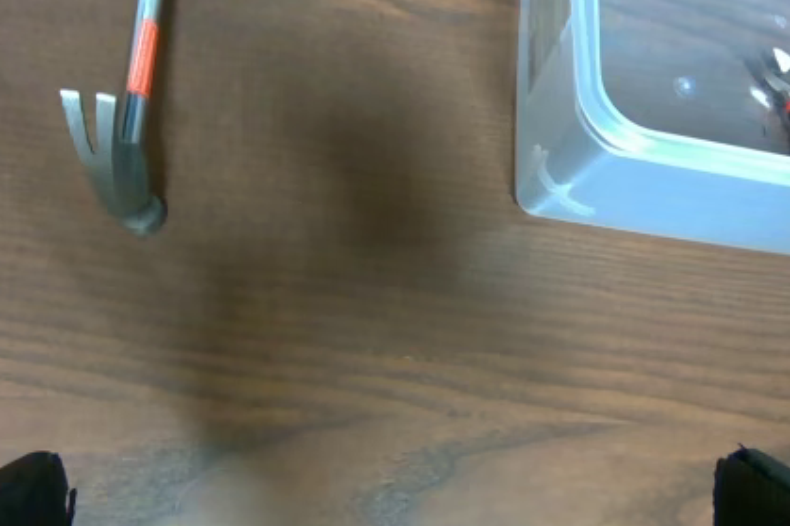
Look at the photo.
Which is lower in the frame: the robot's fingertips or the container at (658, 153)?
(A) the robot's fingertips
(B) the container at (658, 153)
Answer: (A) the robot's fingertips
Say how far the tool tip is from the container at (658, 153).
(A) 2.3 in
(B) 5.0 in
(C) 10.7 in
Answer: (B) 5.0 in
